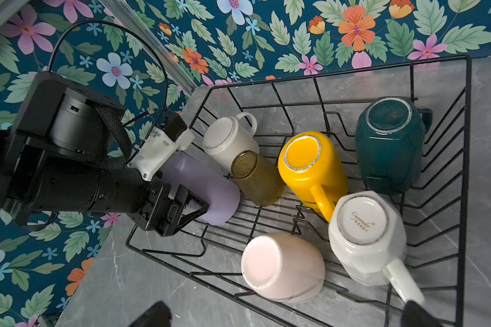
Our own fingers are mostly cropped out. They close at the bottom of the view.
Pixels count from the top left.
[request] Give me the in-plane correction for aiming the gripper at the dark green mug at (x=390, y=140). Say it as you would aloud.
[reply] Right by five inches; up by one inch.
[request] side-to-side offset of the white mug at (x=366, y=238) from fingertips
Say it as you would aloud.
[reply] Right by three inches.
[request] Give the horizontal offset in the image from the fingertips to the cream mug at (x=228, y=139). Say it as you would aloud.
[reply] Left by four inches.
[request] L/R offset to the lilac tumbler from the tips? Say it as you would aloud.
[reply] Left by five inches.
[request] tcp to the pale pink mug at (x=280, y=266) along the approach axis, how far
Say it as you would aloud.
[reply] Five inches.
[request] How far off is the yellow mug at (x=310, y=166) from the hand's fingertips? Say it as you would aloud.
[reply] Eight inches.
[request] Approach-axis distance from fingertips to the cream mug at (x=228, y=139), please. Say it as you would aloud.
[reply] Thirteen inches.
